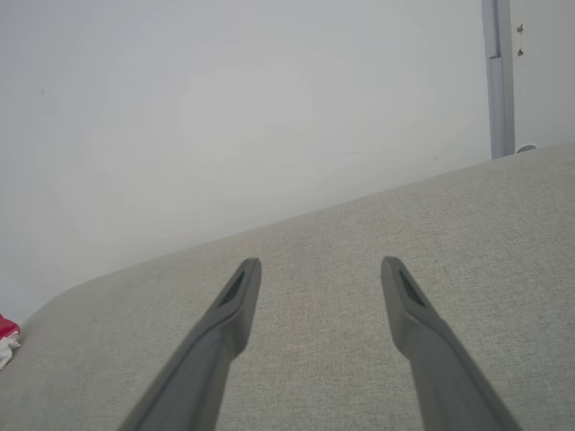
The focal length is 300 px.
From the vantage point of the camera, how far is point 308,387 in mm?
224

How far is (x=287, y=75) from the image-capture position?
0.52m

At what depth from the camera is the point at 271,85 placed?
20.72 inches

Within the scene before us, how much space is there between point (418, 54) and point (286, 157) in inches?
11.56

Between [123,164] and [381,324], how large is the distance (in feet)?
2.00

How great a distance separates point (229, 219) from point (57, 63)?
1.388ft

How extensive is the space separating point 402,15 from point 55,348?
0.72m

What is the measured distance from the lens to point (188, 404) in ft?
0.20

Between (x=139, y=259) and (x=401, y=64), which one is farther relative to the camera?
(x=139, y=259)

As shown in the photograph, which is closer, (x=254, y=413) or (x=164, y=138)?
(x=254, y=413)

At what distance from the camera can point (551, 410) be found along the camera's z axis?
15.1 centimetres

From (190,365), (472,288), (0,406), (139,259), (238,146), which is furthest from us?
(139,259)

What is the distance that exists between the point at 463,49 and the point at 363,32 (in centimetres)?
17.0

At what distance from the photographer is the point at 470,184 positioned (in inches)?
14.16

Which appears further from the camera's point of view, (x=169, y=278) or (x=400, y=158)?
(x=400, y=158)

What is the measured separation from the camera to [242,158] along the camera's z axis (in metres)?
0.60

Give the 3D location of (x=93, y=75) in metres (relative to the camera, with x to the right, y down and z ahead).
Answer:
(-0.352, -0.254, 0.555)

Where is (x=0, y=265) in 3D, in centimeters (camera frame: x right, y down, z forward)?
(-77.0, 13.5, 82.8)

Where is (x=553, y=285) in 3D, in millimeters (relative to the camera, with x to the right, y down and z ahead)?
(204, 54, 207)

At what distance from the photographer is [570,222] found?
250 millimetres

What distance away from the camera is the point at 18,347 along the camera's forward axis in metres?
0.51

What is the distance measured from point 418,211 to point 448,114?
279mm

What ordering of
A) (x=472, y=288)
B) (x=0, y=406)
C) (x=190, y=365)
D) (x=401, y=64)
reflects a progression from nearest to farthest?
(x=190, y=365) < (x=472, y=288) < (x=0, y=406) < (x=401, y=64)
